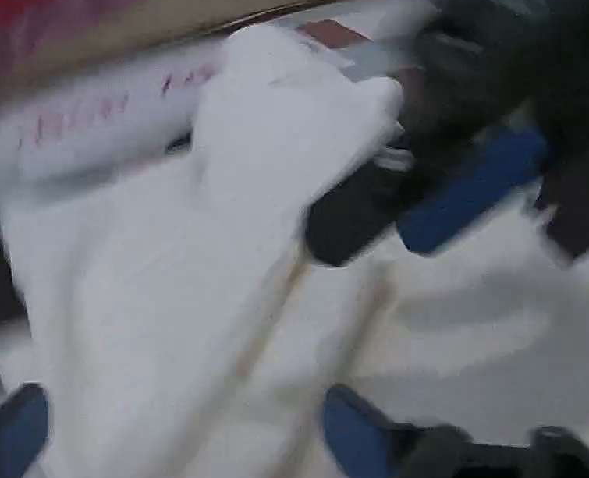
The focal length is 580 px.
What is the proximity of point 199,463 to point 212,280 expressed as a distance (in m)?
0.101

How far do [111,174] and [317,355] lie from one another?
0.199 metres

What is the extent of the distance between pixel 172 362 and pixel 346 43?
364 mm

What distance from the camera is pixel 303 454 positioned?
0.755 ft

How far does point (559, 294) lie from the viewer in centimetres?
28.8

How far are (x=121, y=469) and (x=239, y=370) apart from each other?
0.070 metres

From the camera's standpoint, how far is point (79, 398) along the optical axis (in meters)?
0.249

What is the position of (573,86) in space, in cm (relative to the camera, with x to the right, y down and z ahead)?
(7.3, -3.9, 13.4)

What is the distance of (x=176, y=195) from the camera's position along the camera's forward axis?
349 mm

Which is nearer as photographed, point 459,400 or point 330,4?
point 459,400

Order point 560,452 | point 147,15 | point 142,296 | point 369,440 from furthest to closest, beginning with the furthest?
point 147,15, point 142,296, point 369,440, point 560,452

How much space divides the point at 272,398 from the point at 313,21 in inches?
16.87

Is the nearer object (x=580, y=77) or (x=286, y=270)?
(x=580, y=77)

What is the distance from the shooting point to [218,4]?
521 millimetres

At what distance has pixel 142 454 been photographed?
0.231 metres

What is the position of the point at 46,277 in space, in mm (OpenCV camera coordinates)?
(-135, 21, 298)

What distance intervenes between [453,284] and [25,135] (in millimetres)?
340

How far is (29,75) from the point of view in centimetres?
46.8

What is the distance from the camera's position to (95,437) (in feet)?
0.776

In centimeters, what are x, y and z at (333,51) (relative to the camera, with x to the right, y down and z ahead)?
(3.9, -16.7, 50.2)

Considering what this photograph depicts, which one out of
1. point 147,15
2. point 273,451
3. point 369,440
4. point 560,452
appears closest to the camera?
point 560,452

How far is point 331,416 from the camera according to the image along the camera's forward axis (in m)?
0.127
